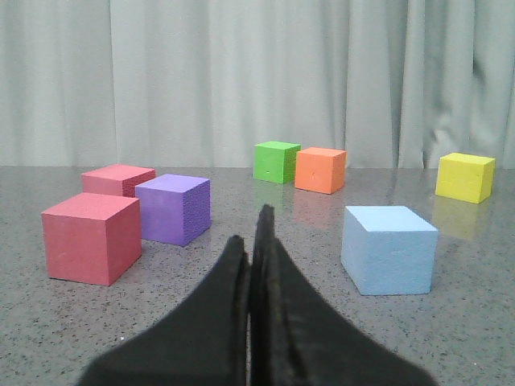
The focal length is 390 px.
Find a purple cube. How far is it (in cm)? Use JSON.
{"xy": [175, 201], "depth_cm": 40.7}
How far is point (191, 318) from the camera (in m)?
0.072
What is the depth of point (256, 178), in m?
0.688
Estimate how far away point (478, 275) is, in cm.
37.1
